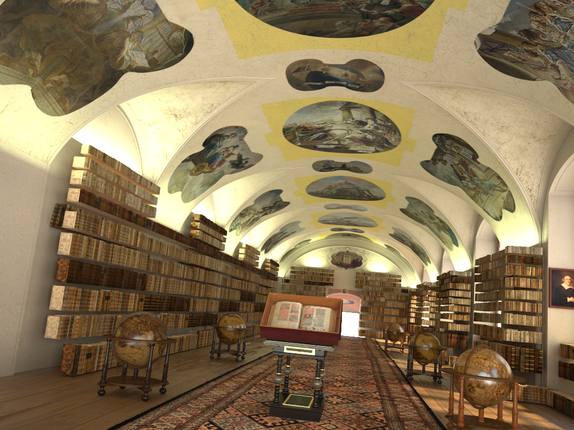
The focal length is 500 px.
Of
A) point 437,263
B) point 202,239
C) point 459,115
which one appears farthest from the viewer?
point 437,263

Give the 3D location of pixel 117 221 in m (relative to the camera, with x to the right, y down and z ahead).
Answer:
(-4.56, -0.09, 13.40)

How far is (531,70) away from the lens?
915cm

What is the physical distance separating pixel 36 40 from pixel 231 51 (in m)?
4.05

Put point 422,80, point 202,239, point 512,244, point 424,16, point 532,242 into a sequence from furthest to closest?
point 202,239 → point 512,244 → point 532,242 → point 422,80 → point 424,16

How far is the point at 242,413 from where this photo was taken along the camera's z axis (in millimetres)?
7889

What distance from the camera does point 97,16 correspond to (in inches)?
336

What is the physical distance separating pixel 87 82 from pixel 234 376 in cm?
719

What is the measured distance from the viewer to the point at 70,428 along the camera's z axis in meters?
6.30

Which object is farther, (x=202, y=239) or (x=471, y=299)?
(x=471, y=299)

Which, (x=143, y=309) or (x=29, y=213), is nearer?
(x=29, y=213)

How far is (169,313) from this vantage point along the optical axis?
1621 centimetres

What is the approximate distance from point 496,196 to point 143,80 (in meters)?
10.4

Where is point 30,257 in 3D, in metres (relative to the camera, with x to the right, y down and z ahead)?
(-5.05, 0.64, 9.78)

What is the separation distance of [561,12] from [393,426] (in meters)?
6.92

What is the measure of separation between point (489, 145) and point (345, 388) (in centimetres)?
711

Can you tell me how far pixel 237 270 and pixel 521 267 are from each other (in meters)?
14.5

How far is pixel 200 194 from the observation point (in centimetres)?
1781

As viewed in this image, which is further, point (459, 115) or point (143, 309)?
point (143, 309)

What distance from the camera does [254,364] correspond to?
14.3 metres

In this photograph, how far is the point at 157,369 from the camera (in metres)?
11.8

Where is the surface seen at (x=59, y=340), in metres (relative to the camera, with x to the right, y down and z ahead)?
(-5.08, 2.57, 11.08)

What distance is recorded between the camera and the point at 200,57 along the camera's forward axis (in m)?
10.9
